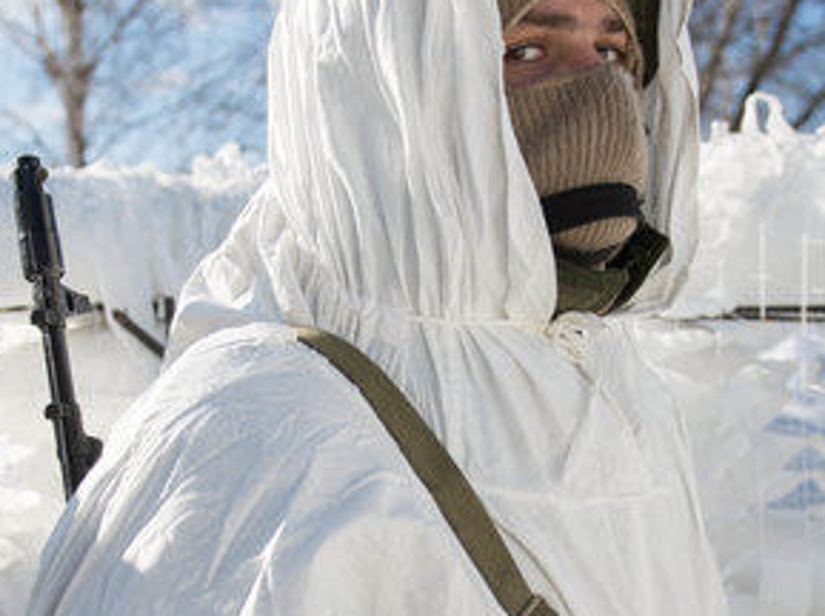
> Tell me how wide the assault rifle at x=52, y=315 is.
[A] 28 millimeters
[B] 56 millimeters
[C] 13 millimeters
[B]
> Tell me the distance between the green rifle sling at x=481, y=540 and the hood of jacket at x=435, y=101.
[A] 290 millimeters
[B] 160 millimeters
[A]
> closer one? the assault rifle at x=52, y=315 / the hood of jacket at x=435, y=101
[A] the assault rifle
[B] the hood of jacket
[B]
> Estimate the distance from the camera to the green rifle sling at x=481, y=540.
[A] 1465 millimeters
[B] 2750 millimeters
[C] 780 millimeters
[C]
